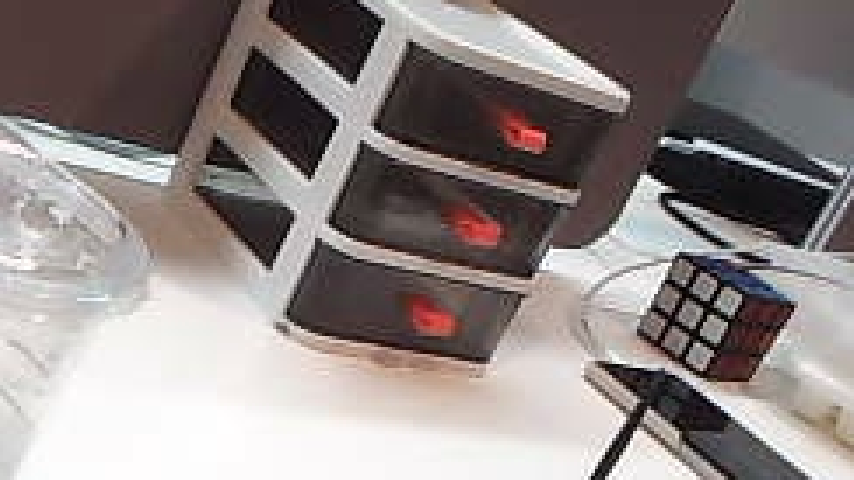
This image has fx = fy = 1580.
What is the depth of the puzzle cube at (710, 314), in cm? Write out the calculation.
Actual size ≈ 7.2 cm
Edges: (663, 285), (768, 349)
Apparent size = √((768 - 663)² + (349 - 285)²) = 123 px
Depth = focal length · actual size / apparent size = 1580 · 7.2 / 123 = 92.5 cm
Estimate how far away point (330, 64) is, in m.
0.74
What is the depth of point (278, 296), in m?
0.74
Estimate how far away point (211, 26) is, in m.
0.81
